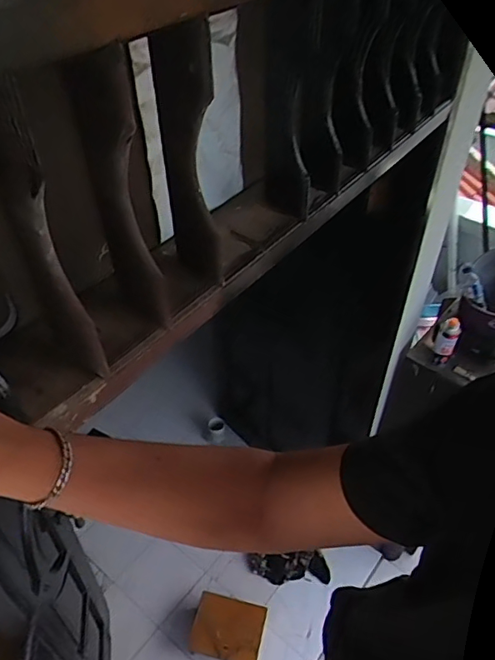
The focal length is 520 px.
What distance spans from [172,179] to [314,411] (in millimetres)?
1451

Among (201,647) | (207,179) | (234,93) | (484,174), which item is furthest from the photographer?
(484,174)

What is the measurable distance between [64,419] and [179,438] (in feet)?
7.804

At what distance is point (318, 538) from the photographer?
1.285 ft

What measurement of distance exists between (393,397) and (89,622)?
137.9 cm

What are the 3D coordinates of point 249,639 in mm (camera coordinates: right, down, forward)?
(8, 1164, 1971)

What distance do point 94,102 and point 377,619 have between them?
47.3cm

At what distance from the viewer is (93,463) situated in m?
0.337

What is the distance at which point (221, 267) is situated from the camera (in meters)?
0.690

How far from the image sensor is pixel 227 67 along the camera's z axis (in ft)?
2.289

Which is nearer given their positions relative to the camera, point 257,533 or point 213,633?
point 257,533

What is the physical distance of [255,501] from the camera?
38.6cm

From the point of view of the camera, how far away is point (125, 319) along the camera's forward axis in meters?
0.638

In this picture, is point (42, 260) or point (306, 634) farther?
point (306, 634)

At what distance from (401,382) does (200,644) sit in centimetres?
127.9

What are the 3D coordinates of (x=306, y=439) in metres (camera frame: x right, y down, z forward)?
(0.225, 0.420, 2.008)

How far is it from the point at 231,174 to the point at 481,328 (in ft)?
3.272

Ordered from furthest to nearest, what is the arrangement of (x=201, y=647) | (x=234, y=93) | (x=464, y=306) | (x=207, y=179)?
(x=201, y=647) > (x=464, y=306) > (x=207, y=179) > (x=234, y=93)

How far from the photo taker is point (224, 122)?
755 mm

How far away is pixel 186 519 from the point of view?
0.373 m

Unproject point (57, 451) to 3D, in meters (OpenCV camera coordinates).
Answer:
(-0.117, 0.075, 0.325)

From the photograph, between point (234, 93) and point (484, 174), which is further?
point (484, 174)

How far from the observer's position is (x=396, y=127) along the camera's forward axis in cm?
89.3
